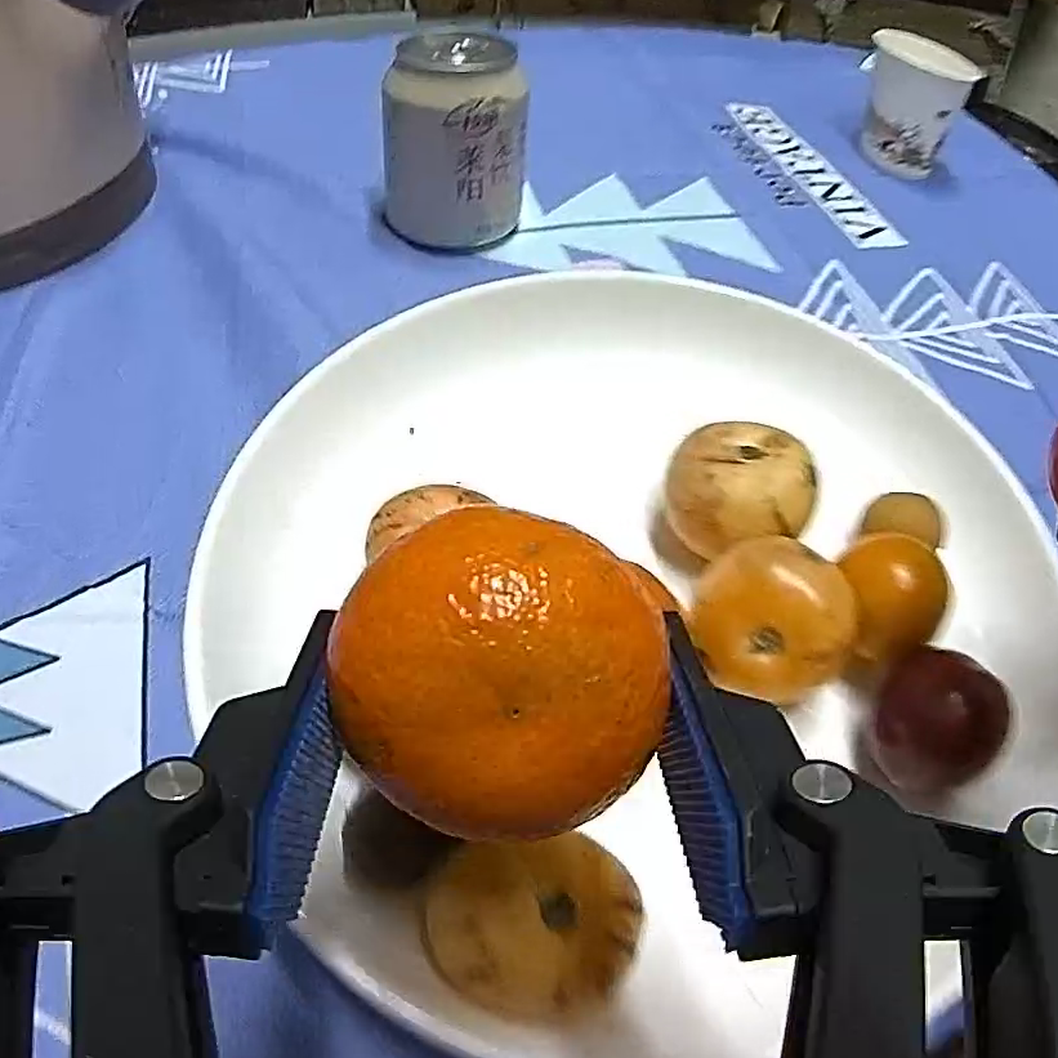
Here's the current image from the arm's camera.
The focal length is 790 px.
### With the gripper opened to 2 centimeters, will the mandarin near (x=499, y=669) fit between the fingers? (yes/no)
no

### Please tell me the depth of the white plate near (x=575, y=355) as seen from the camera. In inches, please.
~11.1 inches

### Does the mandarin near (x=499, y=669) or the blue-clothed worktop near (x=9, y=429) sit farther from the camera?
the blue-clothed worktop

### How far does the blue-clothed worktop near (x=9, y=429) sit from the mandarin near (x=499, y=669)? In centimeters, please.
~26.4 centimeters

